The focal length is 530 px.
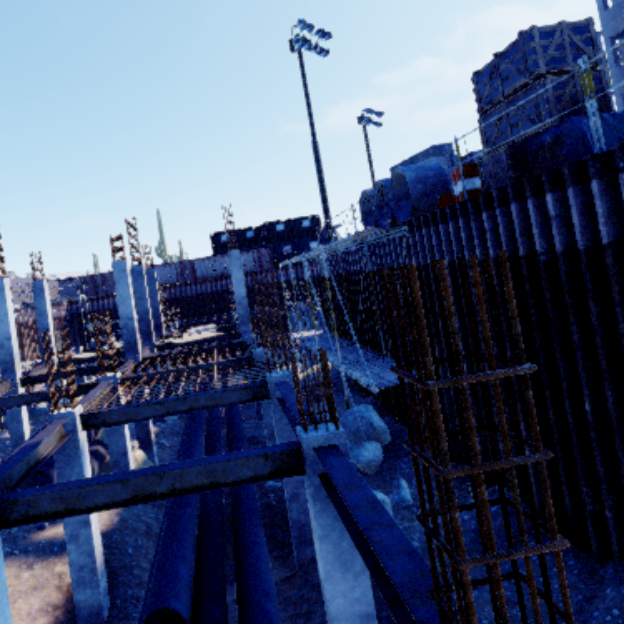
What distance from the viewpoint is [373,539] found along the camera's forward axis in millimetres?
4936

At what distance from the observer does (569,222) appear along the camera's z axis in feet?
27.8

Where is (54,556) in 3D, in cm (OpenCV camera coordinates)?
(-678, 629, 1389)

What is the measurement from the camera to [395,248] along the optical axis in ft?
52.2

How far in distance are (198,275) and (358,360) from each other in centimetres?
3743

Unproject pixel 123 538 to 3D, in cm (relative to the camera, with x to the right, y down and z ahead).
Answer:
(-522, 610, 1477)

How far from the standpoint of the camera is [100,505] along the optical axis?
7.36m

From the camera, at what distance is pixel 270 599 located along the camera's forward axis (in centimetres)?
914

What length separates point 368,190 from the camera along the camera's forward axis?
62.4 feet

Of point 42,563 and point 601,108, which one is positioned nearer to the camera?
point 601,108

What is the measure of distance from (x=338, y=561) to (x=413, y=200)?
1034cm

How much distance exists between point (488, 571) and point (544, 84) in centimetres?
899

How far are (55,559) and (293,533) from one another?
6.41 metres

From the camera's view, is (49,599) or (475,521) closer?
(475,521)

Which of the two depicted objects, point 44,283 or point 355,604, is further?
point 44,283

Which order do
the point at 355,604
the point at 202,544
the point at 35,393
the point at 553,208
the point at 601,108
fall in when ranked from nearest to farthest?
the point at 355,604 → the point at 553,208 → the point at 601,108 → the point at 202,544 → the point at 35,393

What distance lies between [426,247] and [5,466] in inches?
402

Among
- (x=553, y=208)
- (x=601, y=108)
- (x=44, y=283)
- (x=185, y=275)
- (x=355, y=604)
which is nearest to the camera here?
(x=355, y=604)

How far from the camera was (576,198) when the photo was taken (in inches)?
318

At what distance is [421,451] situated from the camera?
114 inches

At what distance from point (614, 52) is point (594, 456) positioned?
38345 millimetres

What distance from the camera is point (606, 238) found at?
7658 mm

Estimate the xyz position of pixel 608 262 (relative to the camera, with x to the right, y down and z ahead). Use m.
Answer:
(3.94, -0.74, 7.73)
